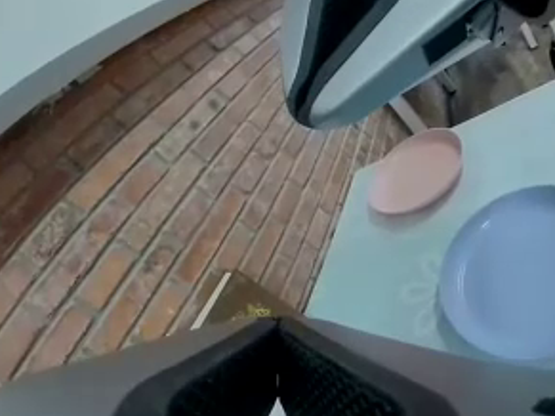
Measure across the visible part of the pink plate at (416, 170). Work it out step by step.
Actual size ≈ 25.8 cm
Edge pixels: (369, 197), (463, 150)
Size in pixels = √((463 − 369)² + (197 − 150)²) = 105 px
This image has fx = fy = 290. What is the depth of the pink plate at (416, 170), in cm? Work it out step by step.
Depth = focal length × actual size / size in pixels = 290 × 25.8 / 105 = 71.3 cm
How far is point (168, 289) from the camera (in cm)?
52.0
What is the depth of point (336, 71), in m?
0.107
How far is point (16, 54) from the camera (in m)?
0.353
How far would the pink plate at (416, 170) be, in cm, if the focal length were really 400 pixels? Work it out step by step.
Depth = focal length × actual size / size in pixels = 400 × 25.8 / 105 = 98.3 cm
